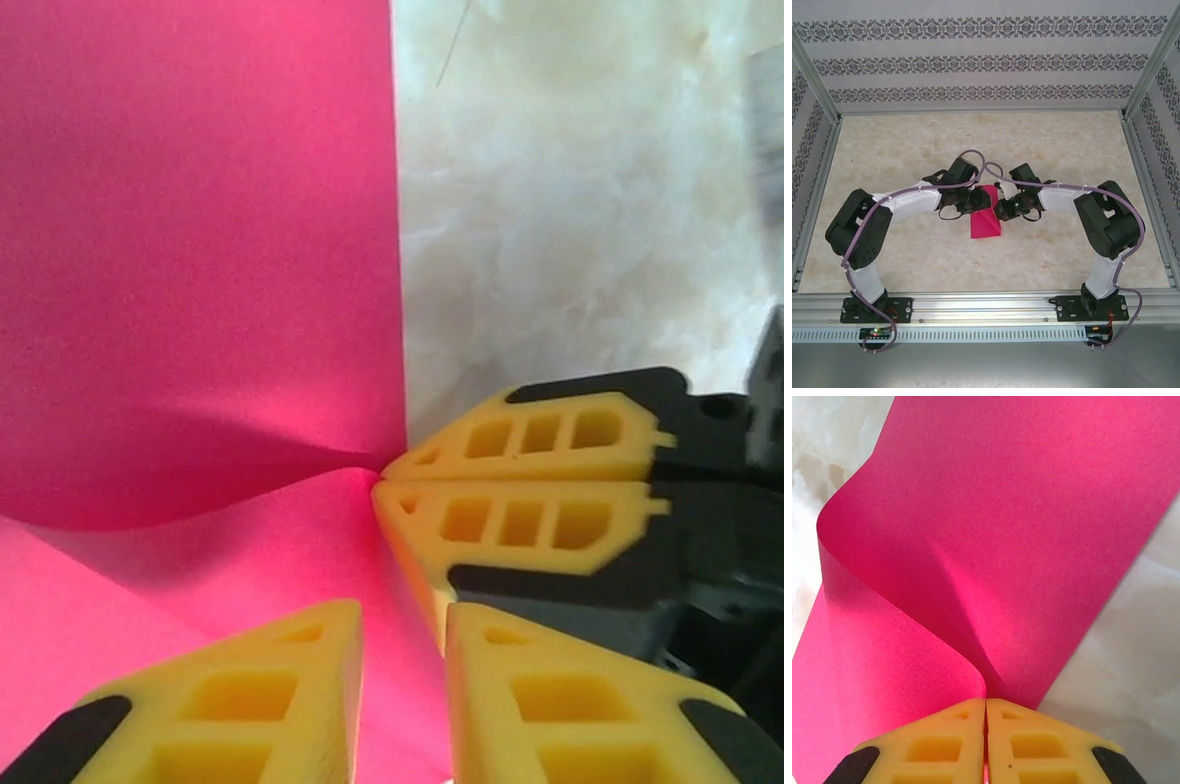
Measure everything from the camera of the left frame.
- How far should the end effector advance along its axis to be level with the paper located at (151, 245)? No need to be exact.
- About 4 cm along the axis.
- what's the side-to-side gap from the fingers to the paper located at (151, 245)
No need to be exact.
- Roughly 5 cm to the left for the paper located at (151, 245).
